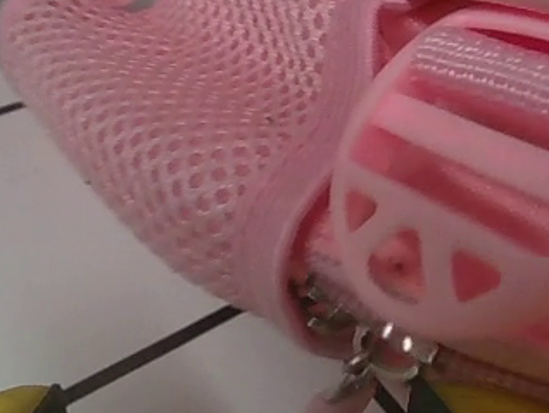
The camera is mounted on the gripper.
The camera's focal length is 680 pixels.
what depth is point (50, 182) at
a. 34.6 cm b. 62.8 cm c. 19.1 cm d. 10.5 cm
c.
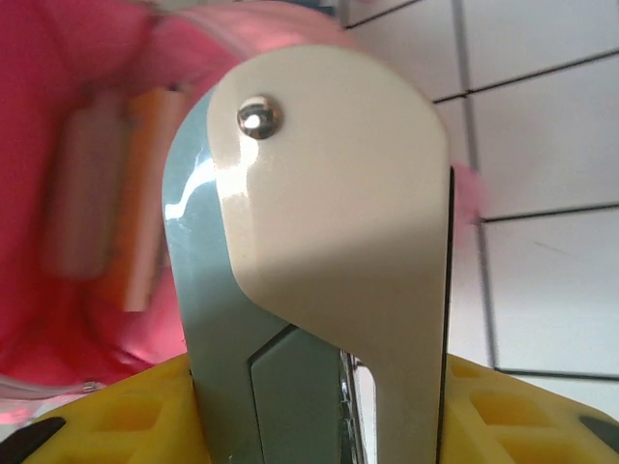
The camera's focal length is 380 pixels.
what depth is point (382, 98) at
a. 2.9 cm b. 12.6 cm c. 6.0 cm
c.
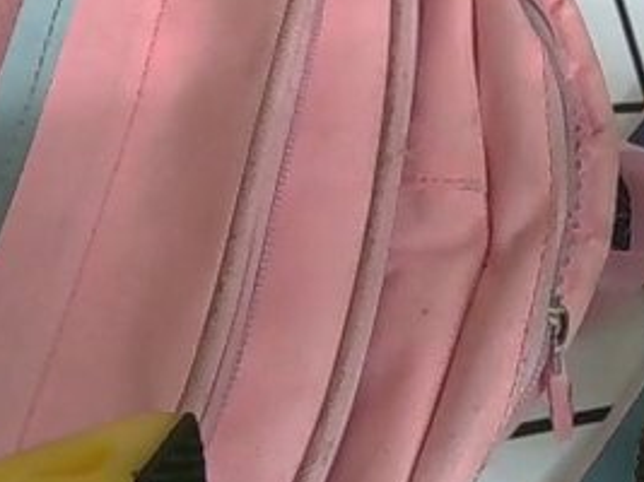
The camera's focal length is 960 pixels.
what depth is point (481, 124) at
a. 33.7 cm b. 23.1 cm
b.
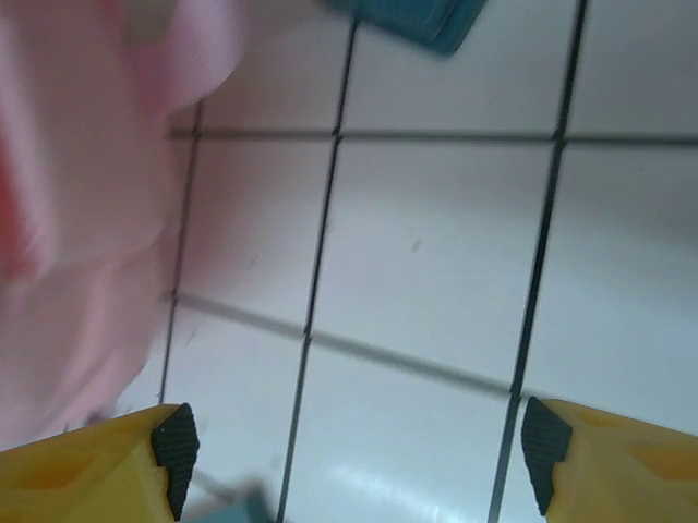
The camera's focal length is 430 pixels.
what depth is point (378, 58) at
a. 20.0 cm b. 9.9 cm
a.
